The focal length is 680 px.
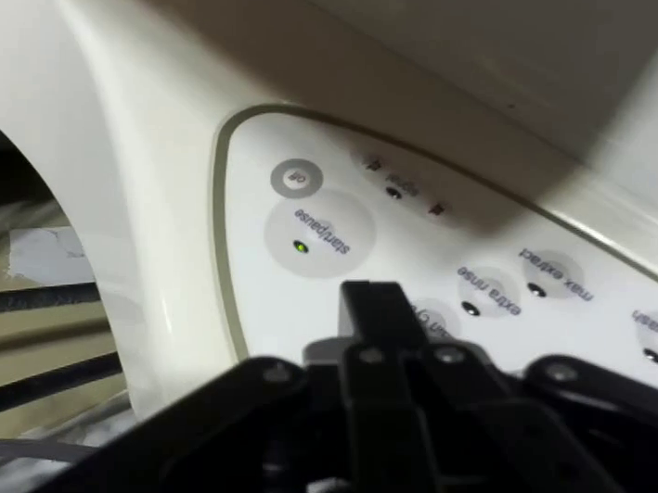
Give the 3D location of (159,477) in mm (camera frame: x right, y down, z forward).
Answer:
(-23, 32, 92)

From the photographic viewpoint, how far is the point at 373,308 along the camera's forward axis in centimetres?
15.2

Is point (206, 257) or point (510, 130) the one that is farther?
point (510, 130)

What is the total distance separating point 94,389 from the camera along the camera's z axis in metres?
0.616

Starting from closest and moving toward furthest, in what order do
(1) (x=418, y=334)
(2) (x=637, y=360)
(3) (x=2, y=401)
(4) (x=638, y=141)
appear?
(1) (x=418, y=334) → (2) (x=637, y=360) → (4) (x=638, y=141) → (3) (x=2, y=401)

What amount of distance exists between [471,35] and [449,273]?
4.16 inches

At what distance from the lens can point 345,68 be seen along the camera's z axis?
0.936 feet

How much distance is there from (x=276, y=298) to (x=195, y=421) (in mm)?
112

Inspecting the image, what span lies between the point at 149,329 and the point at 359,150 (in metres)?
0.100

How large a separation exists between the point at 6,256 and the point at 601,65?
657 millimetres

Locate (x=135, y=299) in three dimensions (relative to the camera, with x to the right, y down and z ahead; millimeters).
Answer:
(-70, 19, 240)

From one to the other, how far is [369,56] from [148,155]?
0.104 m

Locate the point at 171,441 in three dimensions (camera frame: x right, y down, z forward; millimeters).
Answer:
(-24, 29, 100)

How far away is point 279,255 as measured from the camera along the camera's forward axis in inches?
8.92

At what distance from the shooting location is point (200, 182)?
0.243m

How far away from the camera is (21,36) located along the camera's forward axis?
32.9cm

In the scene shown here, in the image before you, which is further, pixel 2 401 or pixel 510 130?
pixel 2 401

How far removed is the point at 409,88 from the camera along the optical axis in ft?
0.917

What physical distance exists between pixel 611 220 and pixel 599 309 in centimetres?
4.0

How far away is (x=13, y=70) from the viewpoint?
1.119 ft

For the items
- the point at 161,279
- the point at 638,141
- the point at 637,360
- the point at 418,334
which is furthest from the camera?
the point at 638,141

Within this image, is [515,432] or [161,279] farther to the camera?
[161,279]

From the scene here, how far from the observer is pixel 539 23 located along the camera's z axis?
25.7 centimetres
